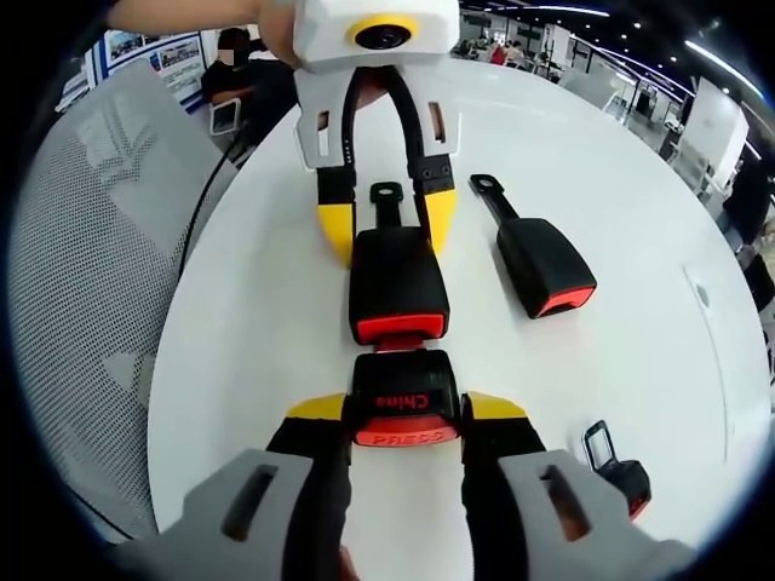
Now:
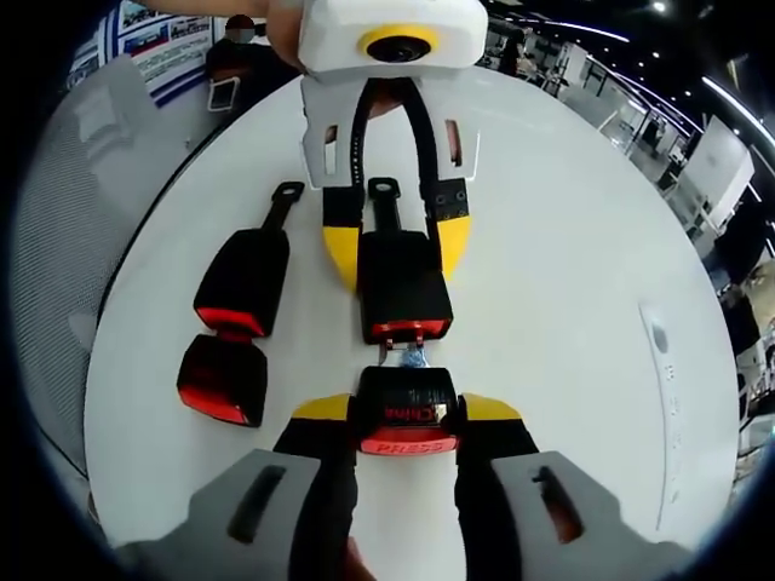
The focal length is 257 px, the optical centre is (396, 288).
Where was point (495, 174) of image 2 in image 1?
[553, 165]
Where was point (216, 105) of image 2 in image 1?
[218, 129]
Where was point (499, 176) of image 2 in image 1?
[556, 166]
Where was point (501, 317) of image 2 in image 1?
[605, 287]
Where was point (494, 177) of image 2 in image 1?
[554, 167]
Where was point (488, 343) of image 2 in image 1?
[604, 309]
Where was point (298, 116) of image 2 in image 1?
hidden
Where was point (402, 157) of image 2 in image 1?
[475, 153]
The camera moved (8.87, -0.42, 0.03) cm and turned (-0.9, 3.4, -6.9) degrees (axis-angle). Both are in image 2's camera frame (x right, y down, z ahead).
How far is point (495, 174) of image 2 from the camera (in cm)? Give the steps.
Same point in image 1: (553, 165)
Lens distortion: too large to triangulate
Depth by eye ≈ 27.3 cm
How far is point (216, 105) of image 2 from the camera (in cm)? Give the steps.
Same point in image 1: (218, 129)
Lens distortion: too large to triangulate
Depth by eye ≈ 101.0 cm
